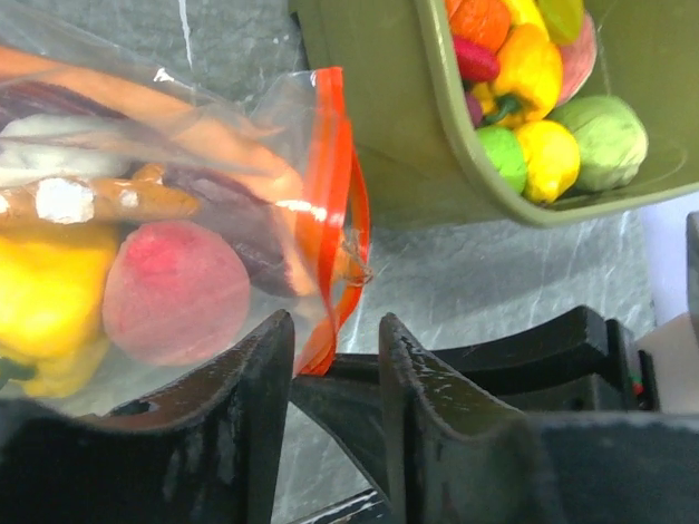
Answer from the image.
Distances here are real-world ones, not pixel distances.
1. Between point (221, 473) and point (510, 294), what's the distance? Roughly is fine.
46 cm.
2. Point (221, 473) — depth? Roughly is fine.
8 cm.
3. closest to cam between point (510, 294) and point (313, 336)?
Point (313, 336).
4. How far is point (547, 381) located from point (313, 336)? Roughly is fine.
9 cm.
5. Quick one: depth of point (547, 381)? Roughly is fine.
17 cm.
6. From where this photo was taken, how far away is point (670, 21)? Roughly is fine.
46 cm.
